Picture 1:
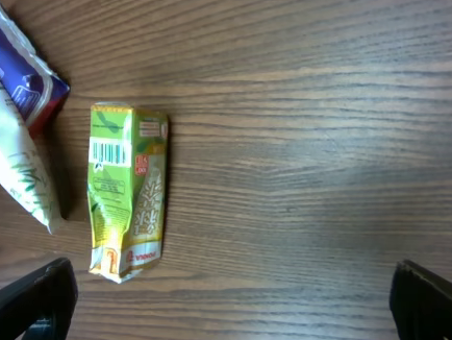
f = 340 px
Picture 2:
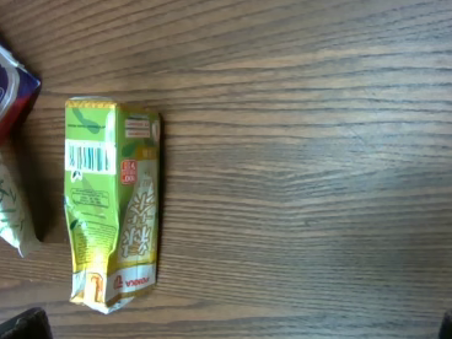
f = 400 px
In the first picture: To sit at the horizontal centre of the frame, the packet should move right.
